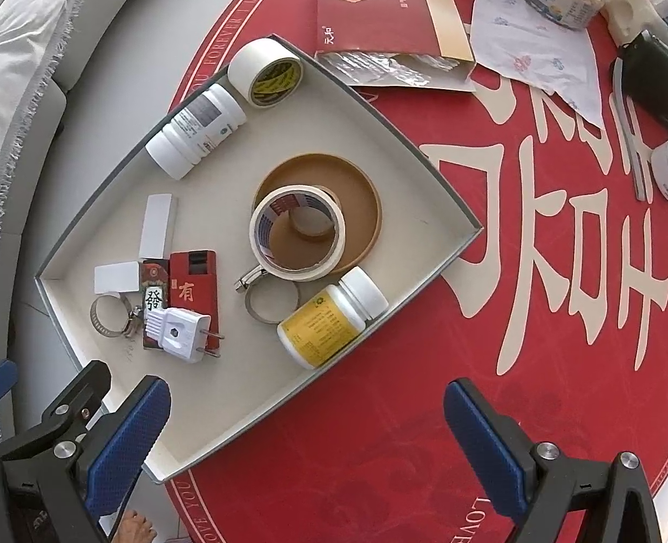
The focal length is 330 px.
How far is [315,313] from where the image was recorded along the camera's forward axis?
0.188m

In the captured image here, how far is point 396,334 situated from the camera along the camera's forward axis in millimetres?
220

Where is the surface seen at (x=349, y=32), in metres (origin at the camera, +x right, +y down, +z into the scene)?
(0.016, -0.189, 0.214)

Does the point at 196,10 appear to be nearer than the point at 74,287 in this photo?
No

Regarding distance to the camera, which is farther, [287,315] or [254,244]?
[287,315]

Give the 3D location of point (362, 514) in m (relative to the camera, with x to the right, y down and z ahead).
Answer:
(0.026, 0.189, 0.210)

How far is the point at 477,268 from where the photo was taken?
0.220m

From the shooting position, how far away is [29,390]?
0.683 meters

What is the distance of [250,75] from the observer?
0.626ft

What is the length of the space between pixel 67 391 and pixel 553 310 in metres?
0.307

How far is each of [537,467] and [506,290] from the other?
173mm

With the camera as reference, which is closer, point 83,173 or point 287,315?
point 287,315

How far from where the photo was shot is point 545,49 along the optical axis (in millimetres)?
223

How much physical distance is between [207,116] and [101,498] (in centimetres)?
22.0

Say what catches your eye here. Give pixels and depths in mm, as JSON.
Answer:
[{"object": "cream square tray", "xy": [206, 422], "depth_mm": 219}, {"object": "tape roll", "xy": [297, 235], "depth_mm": 216}, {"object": "white plug", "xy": [180, 334], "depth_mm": 194}, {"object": "yellow-label bottle", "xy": [330, 324], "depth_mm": 185}, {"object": "white bottle", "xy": [194, 129], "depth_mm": 198}, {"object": "paper napkin", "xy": [535, 43], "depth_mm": 224}]

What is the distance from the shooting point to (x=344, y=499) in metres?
0.212

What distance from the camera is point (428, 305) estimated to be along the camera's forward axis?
22.0 centimetres

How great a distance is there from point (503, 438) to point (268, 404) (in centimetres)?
17.2
